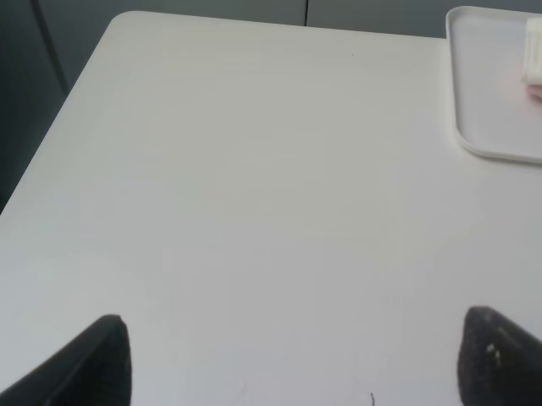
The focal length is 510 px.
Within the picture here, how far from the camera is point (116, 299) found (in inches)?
16.23

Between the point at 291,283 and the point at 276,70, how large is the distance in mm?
288

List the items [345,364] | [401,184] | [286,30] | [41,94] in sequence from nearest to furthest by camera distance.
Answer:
[345,364], [401,184], [286,30], [41,94]

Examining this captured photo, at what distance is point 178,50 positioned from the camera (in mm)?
628

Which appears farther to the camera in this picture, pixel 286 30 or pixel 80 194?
pixel 286 30

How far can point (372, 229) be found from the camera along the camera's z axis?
46.6 centimetres

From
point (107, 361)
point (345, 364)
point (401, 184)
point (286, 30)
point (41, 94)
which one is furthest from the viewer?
point (41, 94)

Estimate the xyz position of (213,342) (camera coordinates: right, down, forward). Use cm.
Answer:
(-4.3, 10.8, 39.2)

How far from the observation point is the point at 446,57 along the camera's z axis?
2.092ft

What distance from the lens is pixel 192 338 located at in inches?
15.50

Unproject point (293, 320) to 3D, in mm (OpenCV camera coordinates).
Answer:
(18, 95, 406)

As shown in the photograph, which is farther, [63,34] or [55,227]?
[63,34]

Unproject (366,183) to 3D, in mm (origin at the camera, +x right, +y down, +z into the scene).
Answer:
(93, -16, 501)

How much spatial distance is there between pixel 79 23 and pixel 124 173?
1.414 ft

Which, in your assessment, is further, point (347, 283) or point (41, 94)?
point (41, 94)

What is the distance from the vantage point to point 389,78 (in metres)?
0.608

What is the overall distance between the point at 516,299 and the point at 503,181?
13.3cm

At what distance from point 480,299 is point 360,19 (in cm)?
48.7

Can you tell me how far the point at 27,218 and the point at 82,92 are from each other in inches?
6.90

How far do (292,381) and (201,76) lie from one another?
366 millimetres

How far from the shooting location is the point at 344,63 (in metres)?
0.624

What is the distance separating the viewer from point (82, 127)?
536 mm

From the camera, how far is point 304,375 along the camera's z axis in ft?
1.243
